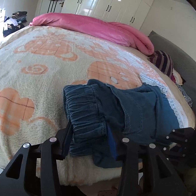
Prompt: I need the actual distance from point (81, 50) to the dark blue denim jeans @ (120, 108), not the on-screen one.
Response: 32.0 cm

Prompt: which one is more distant the dark blue denim jeans @ (120, 108) or the rolled pink duvet @ (98, 28)
Response: the rolled pink duvet

Prompt: Estimate the camera's range to point (107, 23).
Response: 94.0 cm

Prompt: Distance from point (51, 111) to the rolled pink duvet @ (98, 28)?
Response: 85.0 cm

Prompt: From where this photo was taken, how far away is point (51, 111)?
Response: 13.8 cm

Prompt: What's the camera's distance to point (84, 93)?
Response: 13.6 cm

Prompt: checking depth order, point (47, 81) or point (47, 125) nearer the camera?
Response: point (47, 125)

Prompt: From where this photo was taken, how far away is point (19, 55)?
Response: 19.5 cm

